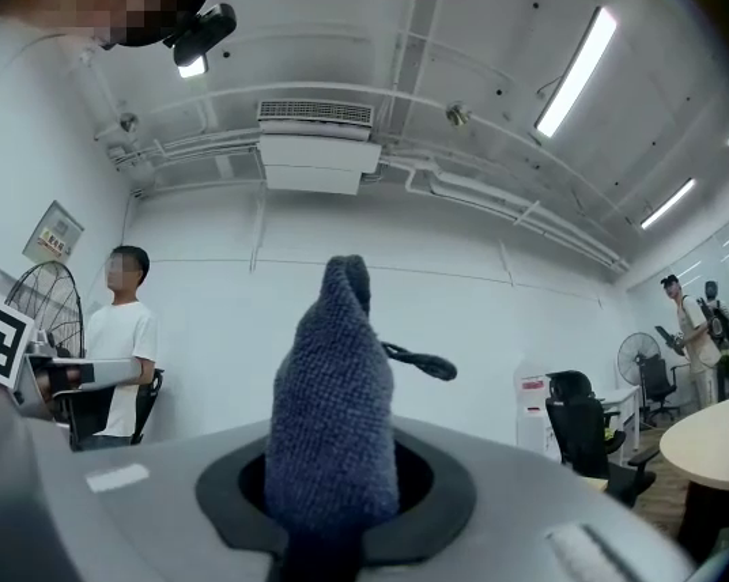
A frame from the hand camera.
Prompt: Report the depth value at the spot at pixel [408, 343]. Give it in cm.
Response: 155

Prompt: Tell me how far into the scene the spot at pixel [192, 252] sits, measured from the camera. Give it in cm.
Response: 150

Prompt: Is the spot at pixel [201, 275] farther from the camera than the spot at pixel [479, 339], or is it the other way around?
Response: spot at pixel [479, 339]

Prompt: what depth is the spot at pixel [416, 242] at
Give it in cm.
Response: 206

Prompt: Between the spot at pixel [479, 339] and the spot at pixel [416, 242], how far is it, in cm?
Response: 109

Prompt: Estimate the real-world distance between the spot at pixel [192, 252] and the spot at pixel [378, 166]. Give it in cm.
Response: 194

